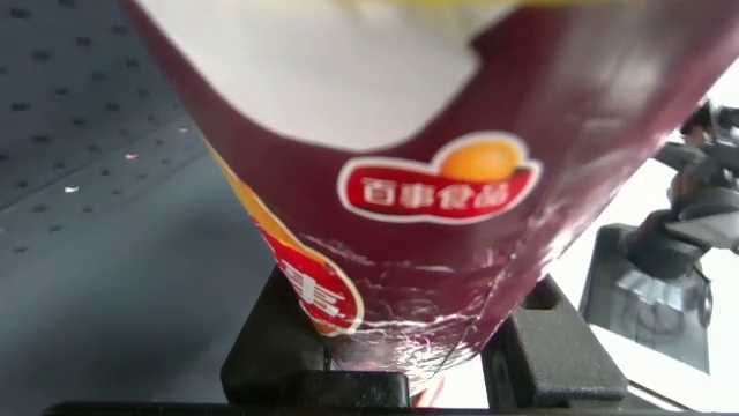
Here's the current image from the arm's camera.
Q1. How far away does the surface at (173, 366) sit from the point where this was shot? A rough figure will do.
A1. It's 24 cm away.

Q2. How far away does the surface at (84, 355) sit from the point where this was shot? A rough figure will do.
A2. It's 23 cm away.

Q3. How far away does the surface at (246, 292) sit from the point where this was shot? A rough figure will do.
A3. It's 28 cm away.

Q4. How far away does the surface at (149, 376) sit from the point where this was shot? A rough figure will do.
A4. It's 23 cm away.

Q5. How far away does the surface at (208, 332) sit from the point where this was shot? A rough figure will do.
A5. It's 26 cm away.

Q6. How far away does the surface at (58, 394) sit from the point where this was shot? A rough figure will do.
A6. It's 22 cm away.

